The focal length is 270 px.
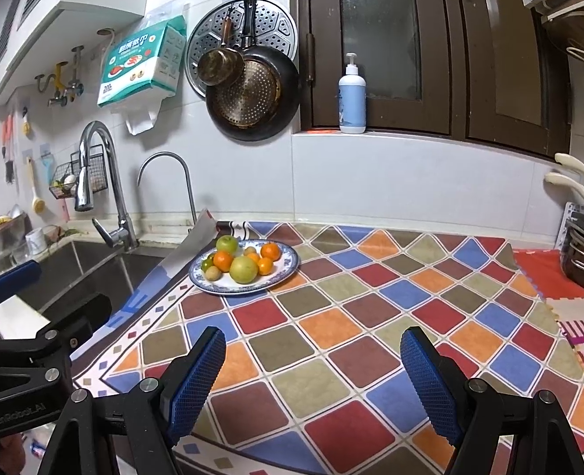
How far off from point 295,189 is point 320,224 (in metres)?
0.101

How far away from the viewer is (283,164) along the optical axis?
0.608m

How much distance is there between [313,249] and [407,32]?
0.587 m

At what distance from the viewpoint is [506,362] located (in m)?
0.247

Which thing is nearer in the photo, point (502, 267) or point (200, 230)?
point (502, 267)

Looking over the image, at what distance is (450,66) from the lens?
18.52 inches

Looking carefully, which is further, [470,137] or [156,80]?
[470,137]

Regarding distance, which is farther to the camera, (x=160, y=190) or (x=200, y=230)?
(x=160, y=190)

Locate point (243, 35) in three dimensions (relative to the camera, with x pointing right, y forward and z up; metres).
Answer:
(-0.118, 0.472, 0.448)

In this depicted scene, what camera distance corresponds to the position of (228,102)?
53.3cm

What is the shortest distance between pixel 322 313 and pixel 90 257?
0.751 metres

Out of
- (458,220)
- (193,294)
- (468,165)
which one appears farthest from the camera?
(458,220)

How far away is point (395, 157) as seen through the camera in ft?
1.755

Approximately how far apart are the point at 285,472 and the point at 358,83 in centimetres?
64.5

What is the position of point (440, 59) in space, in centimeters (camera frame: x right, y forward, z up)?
(33.6, 46.8, 43.1)

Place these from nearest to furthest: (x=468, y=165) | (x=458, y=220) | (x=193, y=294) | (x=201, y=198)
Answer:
(x=193, y=294)
(x=468, y=165)
(x=458, y=220)
(x=201, y=198)

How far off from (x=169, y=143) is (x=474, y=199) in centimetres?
78.1

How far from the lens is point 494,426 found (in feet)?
0.144

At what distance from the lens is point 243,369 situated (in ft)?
0.982

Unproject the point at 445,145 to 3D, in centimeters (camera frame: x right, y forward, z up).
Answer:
(32.5, 49.3, 20.4)

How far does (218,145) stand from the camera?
627 millimetres

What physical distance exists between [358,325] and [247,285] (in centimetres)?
20.7

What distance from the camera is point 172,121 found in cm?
63.0
